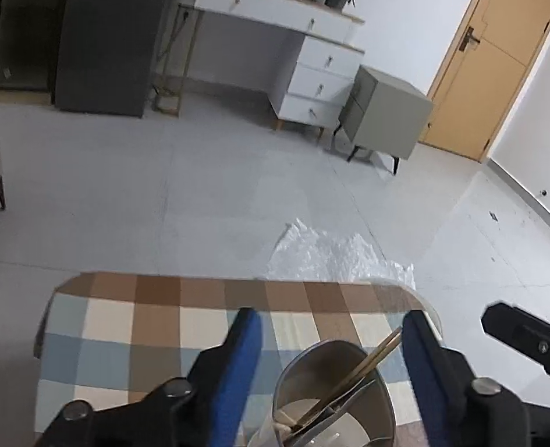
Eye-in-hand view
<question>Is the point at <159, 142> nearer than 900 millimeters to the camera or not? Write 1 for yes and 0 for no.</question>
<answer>0</answer>
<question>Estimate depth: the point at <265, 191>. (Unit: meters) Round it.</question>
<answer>Roughly 1.43 meters.</answer>
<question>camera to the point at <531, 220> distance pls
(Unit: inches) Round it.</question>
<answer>Looks like 86 inches.</answer>
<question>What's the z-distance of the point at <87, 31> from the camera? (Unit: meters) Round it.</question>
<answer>Estimated at 1.28 meters.</answer>
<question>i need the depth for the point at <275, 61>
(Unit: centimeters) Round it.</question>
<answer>211 centimeters, roughly.</answer>
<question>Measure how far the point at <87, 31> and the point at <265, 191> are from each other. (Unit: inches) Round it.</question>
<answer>Around 44 inches, point to point.</answer>
